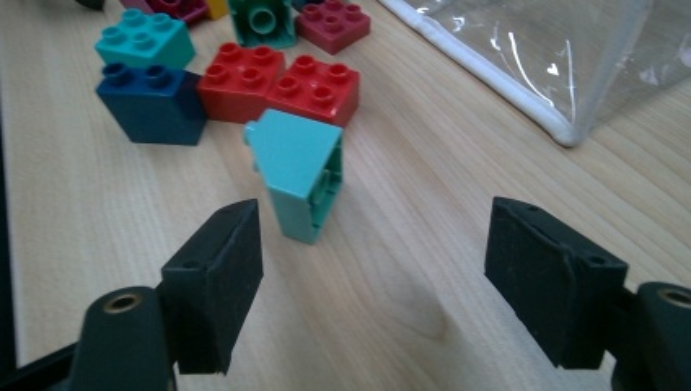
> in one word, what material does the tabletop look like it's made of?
wood
> What's the distance to the tipped-over turquoise brick located at column 299, row 171 from the camera position? Roughly is fine.
11 cm.
> In this image, which is closer: the spot at column 123, row 303 or the spot at column 370, row 241?
The spot at column 123, row 303.
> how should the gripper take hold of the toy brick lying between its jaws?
gently, by its opposite sides
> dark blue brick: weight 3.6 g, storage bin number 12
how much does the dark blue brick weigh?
the dark blue brick weighs 3.6 g.
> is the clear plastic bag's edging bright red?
no, the edging on the clear plastic is white.
